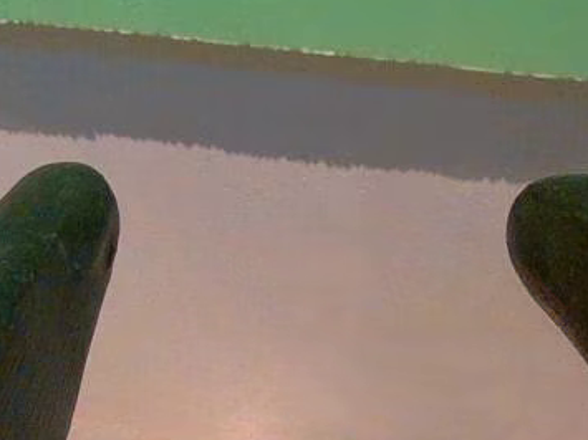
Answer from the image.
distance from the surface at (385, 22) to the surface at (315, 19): 0.7 in.
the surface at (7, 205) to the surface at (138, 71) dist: 5.7 in.
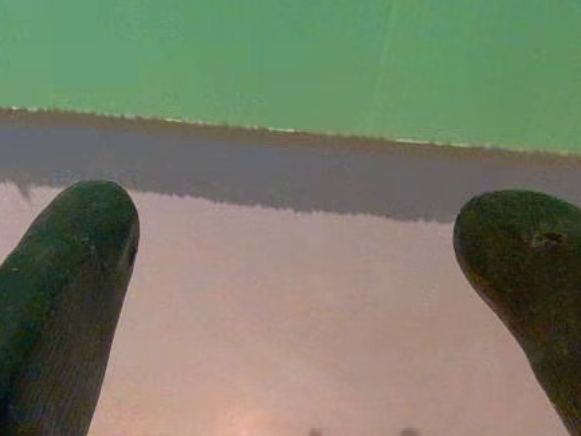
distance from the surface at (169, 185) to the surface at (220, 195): 0.9 in.
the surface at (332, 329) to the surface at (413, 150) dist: 6.3 in.
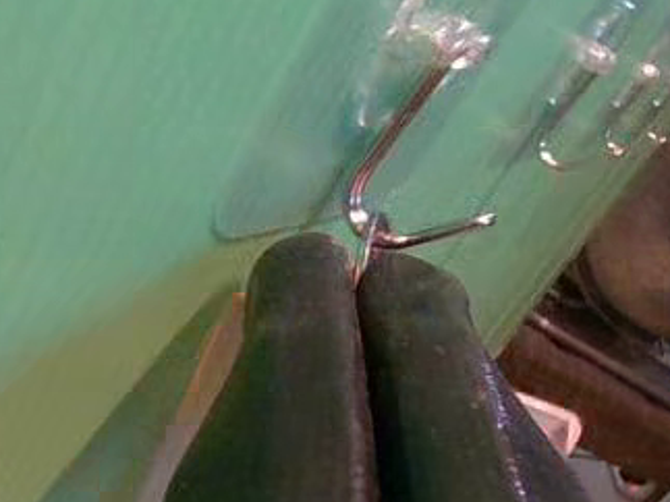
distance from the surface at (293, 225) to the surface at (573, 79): 3.6 in.
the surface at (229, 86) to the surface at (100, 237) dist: 0.7 in.
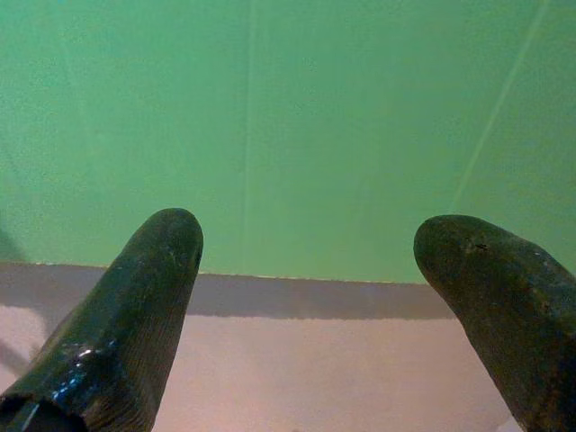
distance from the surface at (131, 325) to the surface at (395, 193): 7.0 in.
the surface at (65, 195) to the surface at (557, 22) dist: 10.4 in.
